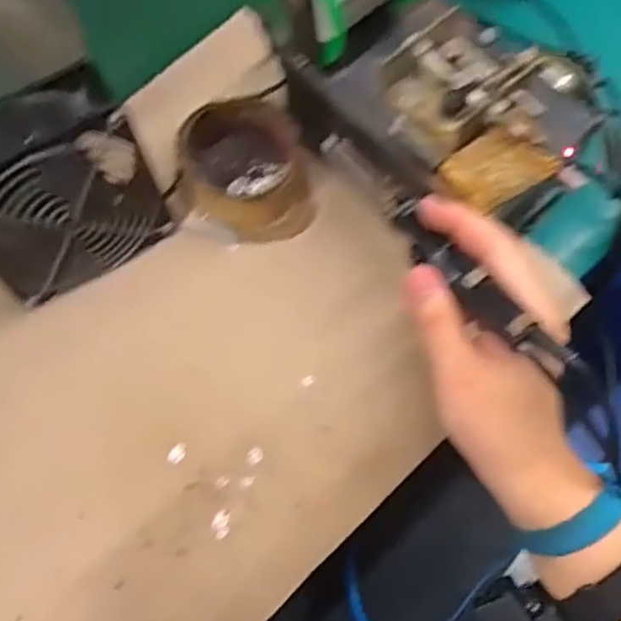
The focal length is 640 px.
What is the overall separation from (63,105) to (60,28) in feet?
0.236

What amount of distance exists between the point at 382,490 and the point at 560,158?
235 millimetres

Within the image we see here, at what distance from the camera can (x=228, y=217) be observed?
47.2 centimetres

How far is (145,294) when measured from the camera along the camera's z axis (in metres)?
0.458

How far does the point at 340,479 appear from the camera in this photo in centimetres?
39.8

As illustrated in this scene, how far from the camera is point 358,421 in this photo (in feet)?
1.342

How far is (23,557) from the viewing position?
0.373 meters

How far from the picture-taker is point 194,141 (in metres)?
0.468

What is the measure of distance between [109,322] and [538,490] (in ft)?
0.994

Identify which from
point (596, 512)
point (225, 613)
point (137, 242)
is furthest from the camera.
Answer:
point (137, 242)

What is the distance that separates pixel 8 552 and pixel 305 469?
0.188m

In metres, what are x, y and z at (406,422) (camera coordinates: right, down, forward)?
(0.063, 0.076, 0.406)

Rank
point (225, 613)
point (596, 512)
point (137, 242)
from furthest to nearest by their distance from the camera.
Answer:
1. point (137, 242)
2. point (225, 613)
3. point (596, 512)

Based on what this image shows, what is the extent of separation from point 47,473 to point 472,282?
0.292 m

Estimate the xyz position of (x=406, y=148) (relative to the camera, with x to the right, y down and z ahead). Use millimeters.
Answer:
(59, -93, 408)

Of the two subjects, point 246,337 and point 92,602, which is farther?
point 246,337

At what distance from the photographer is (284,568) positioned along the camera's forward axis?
14.95 inches

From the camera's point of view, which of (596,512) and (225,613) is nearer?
(596,512)

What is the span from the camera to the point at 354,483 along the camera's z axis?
39.8cm

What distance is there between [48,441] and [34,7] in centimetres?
25.2

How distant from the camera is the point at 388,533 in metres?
0.530

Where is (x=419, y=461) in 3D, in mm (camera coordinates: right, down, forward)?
(72, 102, 403)

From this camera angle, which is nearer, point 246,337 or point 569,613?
point 569,613
